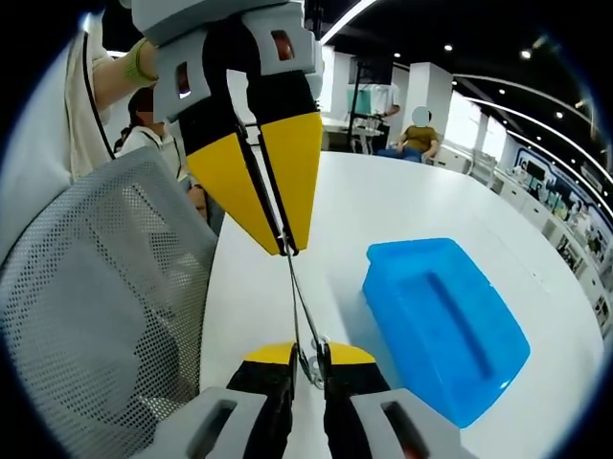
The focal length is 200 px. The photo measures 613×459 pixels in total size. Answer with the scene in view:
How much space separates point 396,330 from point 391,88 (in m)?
2.72

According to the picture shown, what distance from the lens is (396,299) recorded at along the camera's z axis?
13.9 centimetres

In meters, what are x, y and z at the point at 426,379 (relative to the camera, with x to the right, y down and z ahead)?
(0.078, 0.090, 0.096)

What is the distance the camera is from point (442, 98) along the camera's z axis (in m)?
2.46

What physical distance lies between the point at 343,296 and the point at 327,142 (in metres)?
2.69

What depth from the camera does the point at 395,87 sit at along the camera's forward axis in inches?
69.07

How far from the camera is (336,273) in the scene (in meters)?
0.22

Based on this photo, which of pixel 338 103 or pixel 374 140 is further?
pixel 338 103

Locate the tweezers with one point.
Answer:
(296, 296)

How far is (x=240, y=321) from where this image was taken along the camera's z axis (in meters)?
0.16

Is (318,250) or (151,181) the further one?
(318,250)

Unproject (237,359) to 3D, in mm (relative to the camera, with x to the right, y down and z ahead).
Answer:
(-58, 92, 136)

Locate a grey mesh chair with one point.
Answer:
(96, 316)

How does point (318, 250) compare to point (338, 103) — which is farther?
point (338, 103)

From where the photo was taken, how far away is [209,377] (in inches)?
4.68

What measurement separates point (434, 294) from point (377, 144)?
8.018ft

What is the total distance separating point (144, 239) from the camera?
0.15m

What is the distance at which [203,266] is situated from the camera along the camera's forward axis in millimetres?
222

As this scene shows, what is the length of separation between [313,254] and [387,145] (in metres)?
2.54
